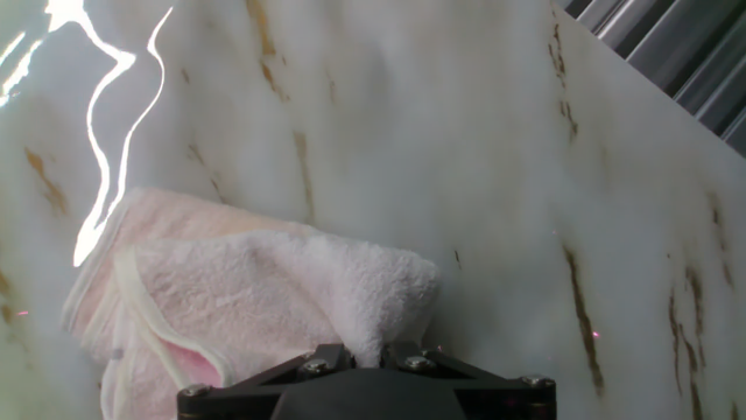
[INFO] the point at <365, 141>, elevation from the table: 0 mm.
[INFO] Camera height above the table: 314 mm.
